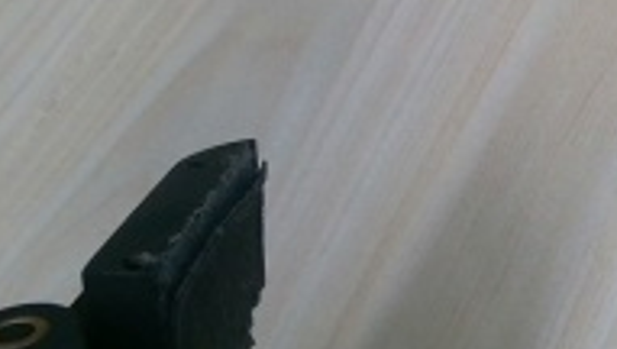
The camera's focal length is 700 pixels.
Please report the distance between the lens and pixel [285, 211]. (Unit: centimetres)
About 17.9 cm from the camera.
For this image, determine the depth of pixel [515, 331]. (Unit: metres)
0.163 m, roughly.
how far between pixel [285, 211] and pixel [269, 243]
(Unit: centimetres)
Looks like 0.9 cm.
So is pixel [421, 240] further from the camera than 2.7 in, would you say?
yes
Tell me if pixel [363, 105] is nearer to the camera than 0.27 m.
yes
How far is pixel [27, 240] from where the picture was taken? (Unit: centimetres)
18.8 cm or so.
